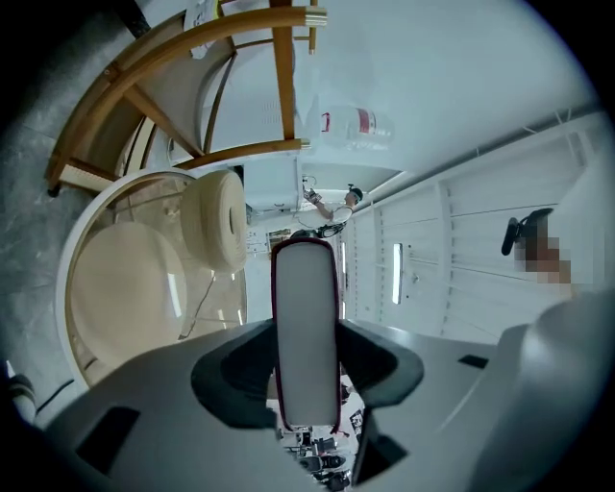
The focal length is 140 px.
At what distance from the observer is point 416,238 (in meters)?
2.397

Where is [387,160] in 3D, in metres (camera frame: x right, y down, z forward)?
(1.014, -1.111, 1.583)

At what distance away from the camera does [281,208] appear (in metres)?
1.945

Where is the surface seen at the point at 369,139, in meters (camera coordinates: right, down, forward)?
(0.372, -0.661, 0.739)

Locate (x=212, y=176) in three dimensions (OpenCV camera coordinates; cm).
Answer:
(-19.7, -14.4, 24.8)

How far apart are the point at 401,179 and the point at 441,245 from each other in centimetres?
136.3

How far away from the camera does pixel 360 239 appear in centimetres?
468.8

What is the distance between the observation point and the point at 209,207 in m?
0.236

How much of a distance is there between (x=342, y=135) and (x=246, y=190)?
1.068m

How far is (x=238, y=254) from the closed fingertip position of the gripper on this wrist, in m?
0.281

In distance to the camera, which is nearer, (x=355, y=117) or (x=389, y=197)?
(x=355, y=117)

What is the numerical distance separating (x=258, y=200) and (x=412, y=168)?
2187 mm

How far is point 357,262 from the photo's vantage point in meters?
4.958

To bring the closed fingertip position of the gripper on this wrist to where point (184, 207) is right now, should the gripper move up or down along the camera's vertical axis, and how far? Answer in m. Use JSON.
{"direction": "up", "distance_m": 0.131}

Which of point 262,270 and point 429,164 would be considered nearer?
point 429,164

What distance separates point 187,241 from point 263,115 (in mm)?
725

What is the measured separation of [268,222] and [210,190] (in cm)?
158.2

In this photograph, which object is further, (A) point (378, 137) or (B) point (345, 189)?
(B) point (345, 189)

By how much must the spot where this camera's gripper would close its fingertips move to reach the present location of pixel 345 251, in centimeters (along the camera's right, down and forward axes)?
(140.2, 13.0, 543.5)

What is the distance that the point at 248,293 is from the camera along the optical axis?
1.928 metres

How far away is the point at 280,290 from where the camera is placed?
0.345 ft

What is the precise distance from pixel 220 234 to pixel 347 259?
18.118 ft

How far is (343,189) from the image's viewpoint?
323.3cm

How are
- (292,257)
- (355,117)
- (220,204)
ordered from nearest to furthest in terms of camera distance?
(292,257), (220,204), (355,117)

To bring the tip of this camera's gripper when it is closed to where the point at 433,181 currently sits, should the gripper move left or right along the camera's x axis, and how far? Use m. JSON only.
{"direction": "right", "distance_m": 1.877}

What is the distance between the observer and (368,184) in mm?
2839

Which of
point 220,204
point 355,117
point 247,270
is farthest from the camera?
point 247,270
